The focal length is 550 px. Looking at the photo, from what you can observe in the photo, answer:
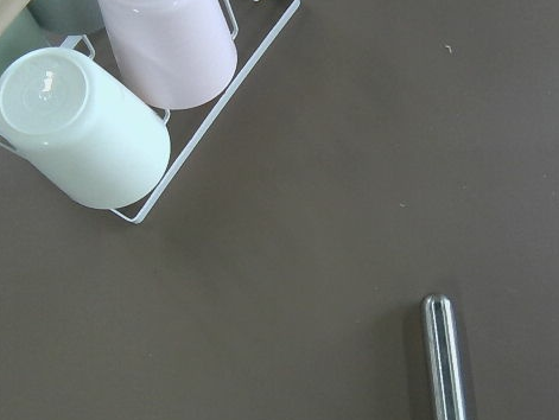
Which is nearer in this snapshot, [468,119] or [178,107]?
[178,107]

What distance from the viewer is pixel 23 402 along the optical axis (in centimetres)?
41.2

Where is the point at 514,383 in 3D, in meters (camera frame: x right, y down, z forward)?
(0.176, 0.130, 0.404)

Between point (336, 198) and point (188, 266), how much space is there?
125 millimetres

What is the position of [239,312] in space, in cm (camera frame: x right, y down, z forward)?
(-3.0, 7.7, 41.8)

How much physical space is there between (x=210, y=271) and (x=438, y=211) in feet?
0.598

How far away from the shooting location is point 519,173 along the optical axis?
1.408 ft

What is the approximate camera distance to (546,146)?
0.432 meters

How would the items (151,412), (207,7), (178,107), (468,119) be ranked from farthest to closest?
(468,119) > (151,412) > (178,107) > (207,7)

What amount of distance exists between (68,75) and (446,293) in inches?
11.79

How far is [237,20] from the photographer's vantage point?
1.486 ft

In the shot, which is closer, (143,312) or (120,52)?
(120,52)

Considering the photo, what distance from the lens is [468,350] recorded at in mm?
409

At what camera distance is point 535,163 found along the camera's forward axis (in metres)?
0.430

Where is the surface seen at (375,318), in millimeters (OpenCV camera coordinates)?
(73, 82, 415)

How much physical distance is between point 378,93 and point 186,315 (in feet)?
0.753

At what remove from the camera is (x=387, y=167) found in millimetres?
433

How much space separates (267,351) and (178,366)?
6.6 cm

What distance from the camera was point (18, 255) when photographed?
16.88 inches

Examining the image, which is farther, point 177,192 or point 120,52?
point 177,192

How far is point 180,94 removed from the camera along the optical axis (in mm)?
340

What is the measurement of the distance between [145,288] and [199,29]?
8.07 inches

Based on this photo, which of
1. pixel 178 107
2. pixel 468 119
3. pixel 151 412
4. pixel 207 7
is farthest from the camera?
pixel 468 119
